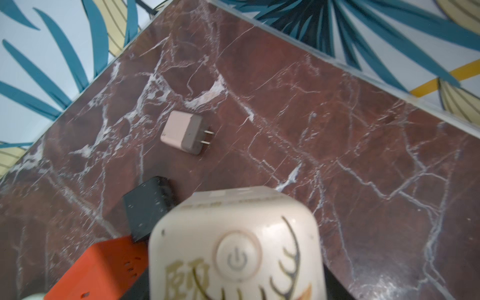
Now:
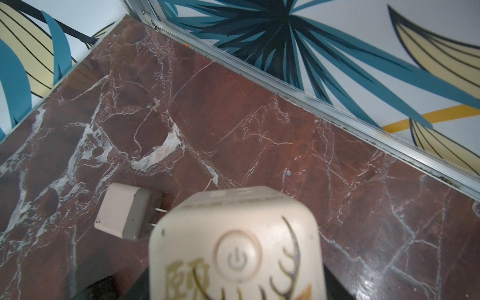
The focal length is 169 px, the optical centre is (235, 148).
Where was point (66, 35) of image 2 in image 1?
[137, 6]
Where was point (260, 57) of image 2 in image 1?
[296, 25]
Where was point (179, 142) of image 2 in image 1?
[223, 88]
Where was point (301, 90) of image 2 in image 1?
[332, 57]
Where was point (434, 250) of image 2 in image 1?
[443, 182]
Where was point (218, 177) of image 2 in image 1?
[254, 115]
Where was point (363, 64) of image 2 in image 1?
[393, 22]
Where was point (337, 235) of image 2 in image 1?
[352, 164]
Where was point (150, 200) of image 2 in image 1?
[201, 124]
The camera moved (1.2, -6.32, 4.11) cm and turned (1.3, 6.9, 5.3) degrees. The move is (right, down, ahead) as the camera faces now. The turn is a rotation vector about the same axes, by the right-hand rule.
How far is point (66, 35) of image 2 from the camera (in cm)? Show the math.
Match in image 1: (137, 6)
Lens distortion: small, but non-square pixels can throw off triangulation
Estimated depth ≈ 25.2 cm
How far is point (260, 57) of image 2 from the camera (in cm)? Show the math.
Match in image 1: (296, 25)
Lens distortion: small, but non-square pixels can throw off triangulation
Estimated depth ≈ 25.1 cm
